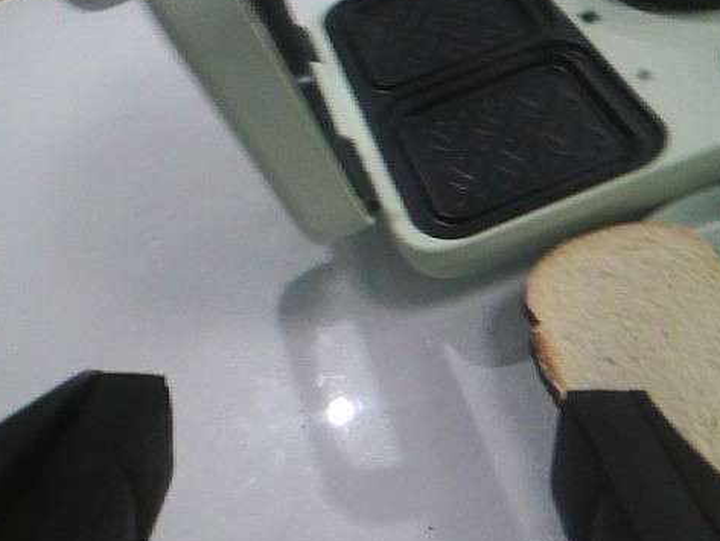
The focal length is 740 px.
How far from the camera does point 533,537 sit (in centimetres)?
33.0

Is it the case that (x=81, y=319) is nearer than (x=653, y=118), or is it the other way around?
(x=653, y=118)

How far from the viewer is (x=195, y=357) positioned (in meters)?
0.436

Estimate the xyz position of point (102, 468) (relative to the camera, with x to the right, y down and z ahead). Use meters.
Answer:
(-0.030, 0.023, 0.088)

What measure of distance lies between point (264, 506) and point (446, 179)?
19.2 cm

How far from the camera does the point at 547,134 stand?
402mm

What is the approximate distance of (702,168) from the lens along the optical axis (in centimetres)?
37.6

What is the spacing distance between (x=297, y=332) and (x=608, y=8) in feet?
0.878

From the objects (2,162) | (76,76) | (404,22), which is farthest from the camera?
(76,76)

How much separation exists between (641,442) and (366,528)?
27.5 cm

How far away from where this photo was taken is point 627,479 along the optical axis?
0.288 ft

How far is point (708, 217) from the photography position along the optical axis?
39.4 centimetres

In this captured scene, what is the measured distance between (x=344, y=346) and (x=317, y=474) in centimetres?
7.4

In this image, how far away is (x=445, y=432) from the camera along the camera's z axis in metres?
0.370

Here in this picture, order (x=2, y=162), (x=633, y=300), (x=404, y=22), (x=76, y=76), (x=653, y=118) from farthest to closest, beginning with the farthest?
(x=76, y=76), (x=2, y=162), (x=404, y=22), (x=653, y=118), (x=633, y=300)

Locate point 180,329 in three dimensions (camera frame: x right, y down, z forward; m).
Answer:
(-0.108, 0.036, 0.452)

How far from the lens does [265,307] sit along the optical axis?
1.464 feet

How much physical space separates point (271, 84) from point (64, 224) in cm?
32.5

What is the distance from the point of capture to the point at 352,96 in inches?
17.84

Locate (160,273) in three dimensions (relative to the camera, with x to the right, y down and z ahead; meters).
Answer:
(-0.129, 0.002, 0.486)

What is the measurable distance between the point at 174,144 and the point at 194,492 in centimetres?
28.4

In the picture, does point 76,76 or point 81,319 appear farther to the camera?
point 76,76

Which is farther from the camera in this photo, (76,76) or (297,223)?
(76,76)
